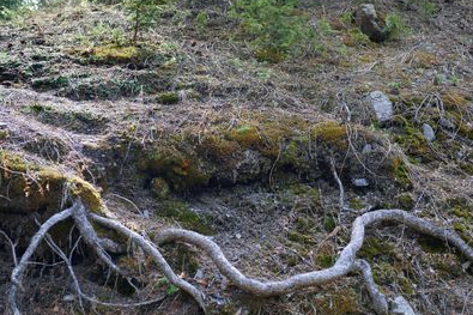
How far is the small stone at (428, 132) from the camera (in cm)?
589.5
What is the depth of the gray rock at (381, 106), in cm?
595.3
